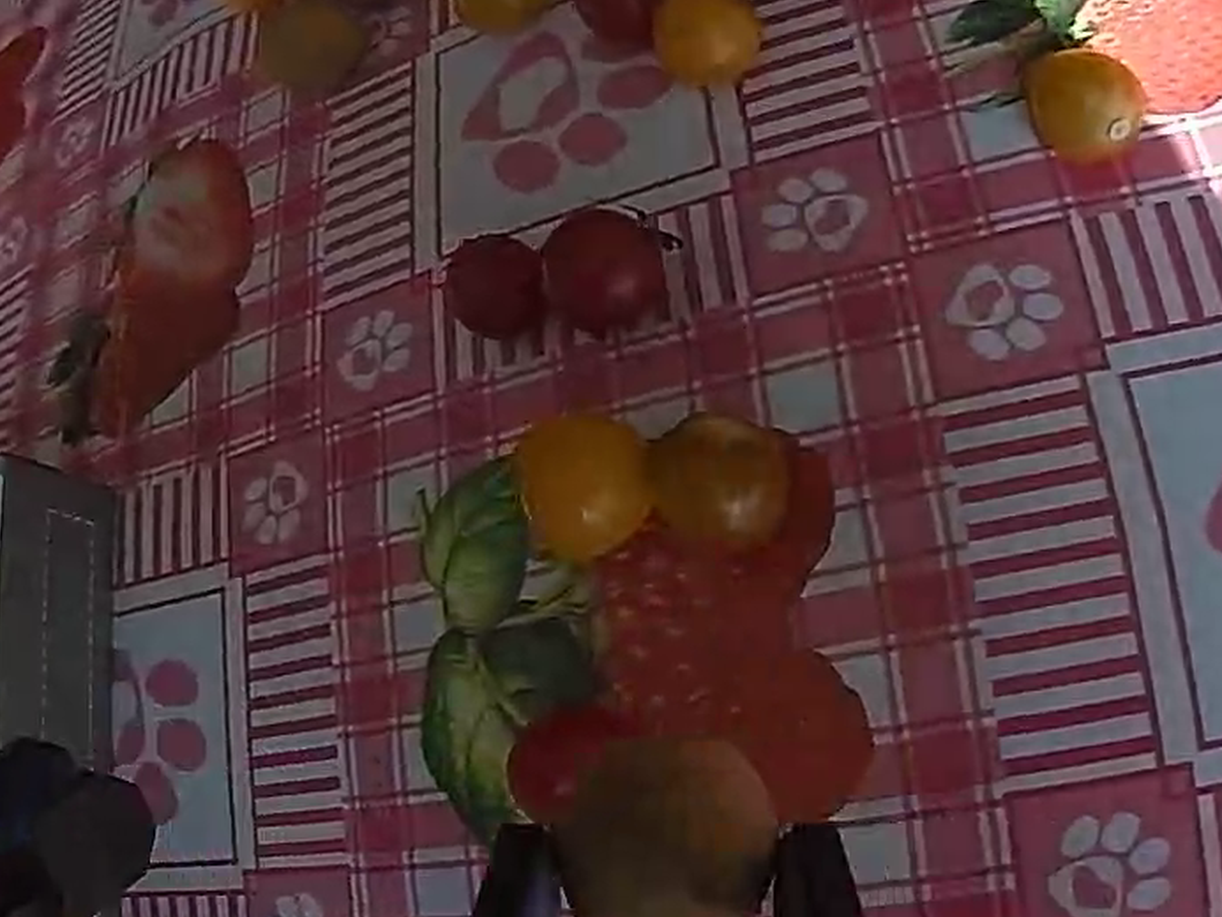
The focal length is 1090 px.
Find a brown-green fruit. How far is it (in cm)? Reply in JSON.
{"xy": [670, 843], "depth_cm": 11.4}
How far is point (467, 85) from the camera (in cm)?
23.1
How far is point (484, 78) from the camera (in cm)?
22.9
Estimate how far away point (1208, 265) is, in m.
0.162
